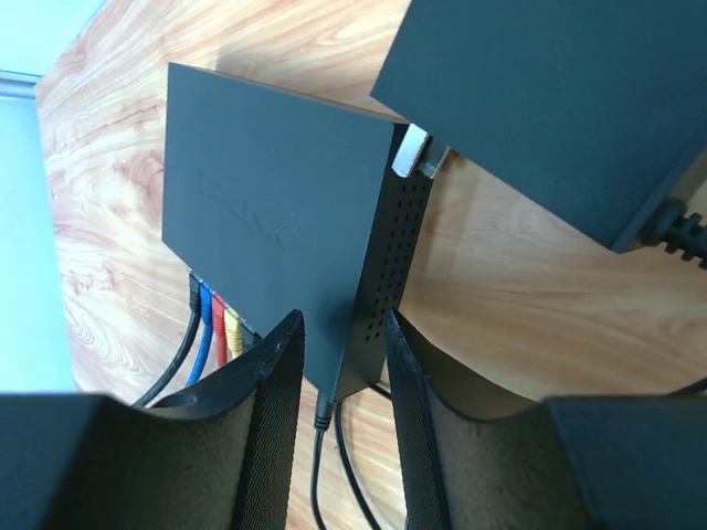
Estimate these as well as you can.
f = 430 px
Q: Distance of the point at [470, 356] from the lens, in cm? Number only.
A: 13.8
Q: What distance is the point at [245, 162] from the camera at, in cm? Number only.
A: 17.2
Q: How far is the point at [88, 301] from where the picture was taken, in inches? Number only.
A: 20.8
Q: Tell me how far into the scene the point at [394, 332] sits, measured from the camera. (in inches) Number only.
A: 4.7
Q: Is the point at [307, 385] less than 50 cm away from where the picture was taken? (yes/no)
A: Yes
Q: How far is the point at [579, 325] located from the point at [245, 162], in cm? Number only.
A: 13.1
